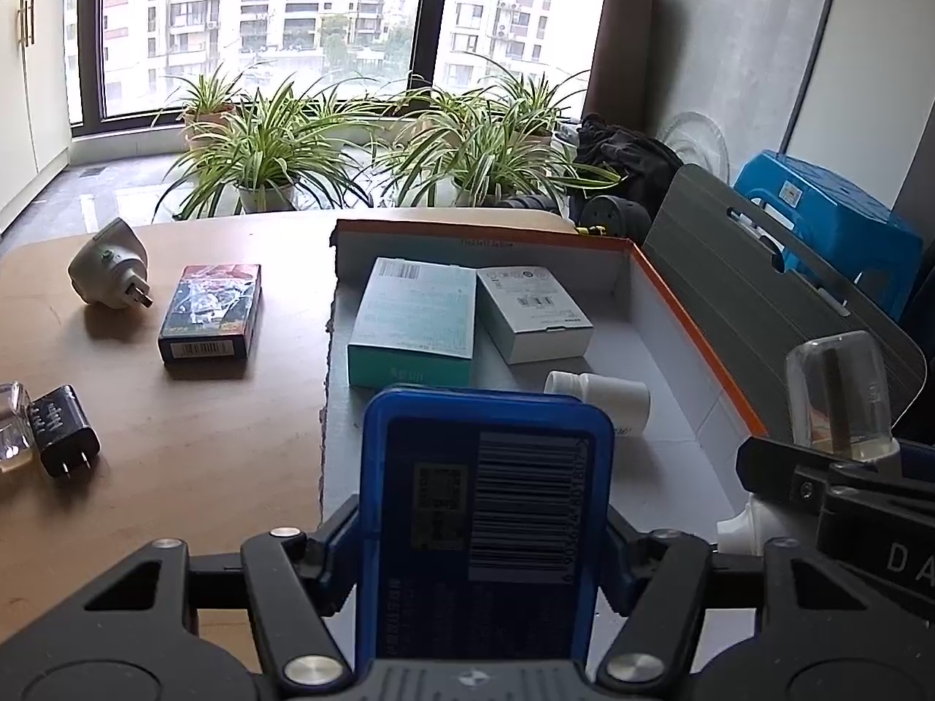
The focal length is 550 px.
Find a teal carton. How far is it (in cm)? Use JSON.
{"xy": [414, 331], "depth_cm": 30.8}
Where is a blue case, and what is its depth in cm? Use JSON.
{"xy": [480, 521], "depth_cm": 11.6}
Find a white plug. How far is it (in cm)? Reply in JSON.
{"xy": [109, 273], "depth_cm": 31.0}
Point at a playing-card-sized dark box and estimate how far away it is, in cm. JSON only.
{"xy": [212, 313], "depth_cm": 31.7}
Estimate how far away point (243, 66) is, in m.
1.519
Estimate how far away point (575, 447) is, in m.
0.118
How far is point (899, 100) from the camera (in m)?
0.751
